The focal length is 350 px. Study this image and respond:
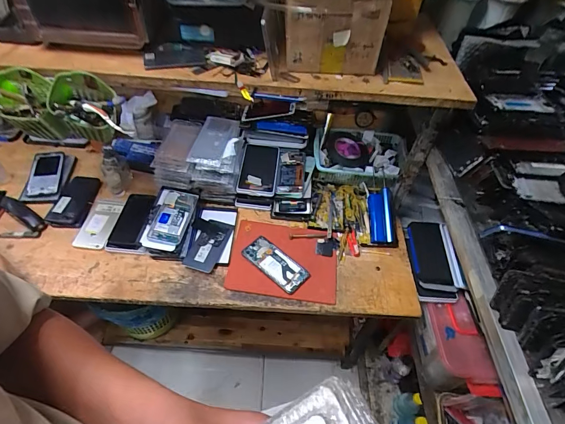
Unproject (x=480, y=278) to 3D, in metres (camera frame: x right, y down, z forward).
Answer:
(0.328, 0.110, 0.580)

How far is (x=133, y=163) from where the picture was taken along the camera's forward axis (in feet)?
3.13

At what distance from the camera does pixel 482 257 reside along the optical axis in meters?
0.59

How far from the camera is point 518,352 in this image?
508 millimetres

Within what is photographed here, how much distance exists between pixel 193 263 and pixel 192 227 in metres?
0.10

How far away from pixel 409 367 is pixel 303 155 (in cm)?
75.4

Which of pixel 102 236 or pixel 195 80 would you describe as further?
pixel 102 236

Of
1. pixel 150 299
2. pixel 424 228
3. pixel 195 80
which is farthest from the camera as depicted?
pixel 424 228

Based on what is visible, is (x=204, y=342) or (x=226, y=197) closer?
(x=226, y=197)

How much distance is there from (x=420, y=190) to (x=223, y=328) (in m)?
0.84

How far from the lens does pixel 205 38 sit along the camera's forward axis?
62.2cm

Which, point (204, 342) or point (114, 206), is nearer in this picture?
point (114, 206)

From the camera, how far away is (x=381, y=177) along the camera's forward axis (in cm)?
95.9

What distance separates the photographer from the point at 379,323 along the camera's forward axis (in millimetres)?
1234

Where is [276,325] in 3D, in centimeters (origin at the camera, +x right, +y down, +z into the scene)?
(-2.1, 42.0, 130.1)

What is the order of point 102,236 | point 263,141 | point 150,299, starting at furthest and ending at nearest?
point 263,141
point 102,236
point 150,299

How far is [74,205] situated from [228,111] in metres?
0.47

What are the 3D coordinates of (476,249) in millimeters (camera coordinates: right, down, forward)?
(334, 65, 602)

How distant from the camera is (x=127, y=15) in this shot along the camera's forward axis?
59.2cm

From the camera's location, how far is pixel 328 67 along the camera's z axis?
24.48 inches

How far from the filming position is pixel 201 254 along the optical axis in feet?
2.70

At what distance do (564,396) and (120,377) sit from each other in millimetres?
528

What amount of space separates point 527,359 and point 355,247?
16.94 inches
